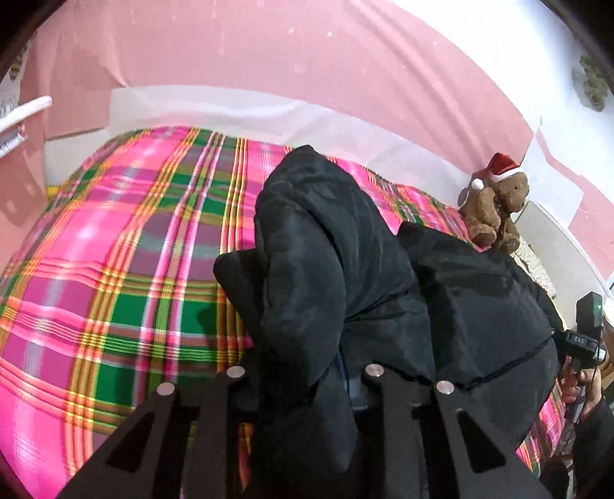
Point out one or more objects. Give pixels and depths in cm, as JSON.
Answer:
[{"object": "plaid bed", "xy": [115, 269], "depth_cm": 20.0}]

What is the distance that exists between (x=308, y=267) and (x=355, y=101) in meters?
0.707

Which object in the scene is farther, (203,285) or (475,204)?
(475,204)

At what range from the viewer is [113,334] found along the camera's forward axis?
15.5 cm

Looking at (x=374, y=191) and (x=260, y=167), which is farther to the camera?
(x=374, y=191)

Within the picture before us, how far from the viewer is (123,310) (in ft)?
0.577

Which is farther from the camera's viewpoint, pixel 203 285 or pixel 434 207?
pixel 434 207

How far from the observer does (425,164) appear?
2.472 ft

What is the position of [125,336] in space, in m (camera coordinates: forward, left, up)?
(0.161, 0.159, -0.065)

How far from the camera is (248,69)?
46.8 cm

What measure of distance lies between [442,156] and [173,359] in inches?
39.05

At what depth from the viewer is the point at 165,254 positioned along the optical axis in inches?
9.69

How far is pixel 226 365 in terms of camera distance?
0.612 feet

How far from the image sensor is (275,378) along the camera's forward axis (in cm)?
7.8

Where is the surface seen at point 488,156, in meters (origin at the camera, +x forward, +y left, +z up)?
(0.730, -0.826, 0.478)

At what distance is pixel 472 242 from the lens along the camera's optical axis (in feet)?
2.400

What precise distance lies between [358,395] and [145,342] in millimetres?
188

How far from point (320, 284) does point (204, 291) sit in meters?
0.185
